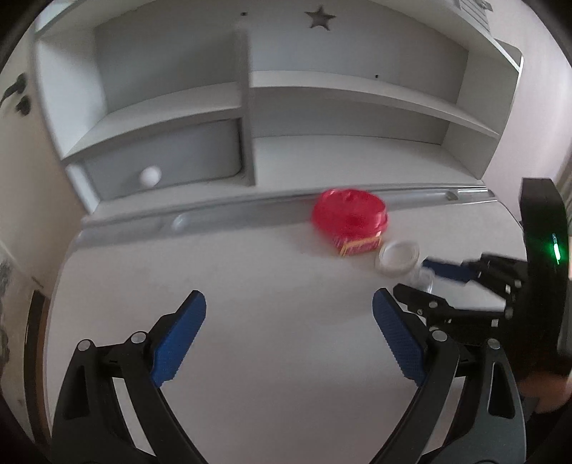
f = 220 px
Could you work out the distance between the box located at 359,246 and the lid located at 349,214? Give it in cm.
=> 3.3 cm
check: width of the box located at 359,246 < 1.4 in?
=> no
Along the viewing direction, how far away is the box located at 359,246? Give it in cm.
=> 20.4 cm
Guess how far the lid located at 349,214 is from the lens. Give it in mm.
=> 201 mm
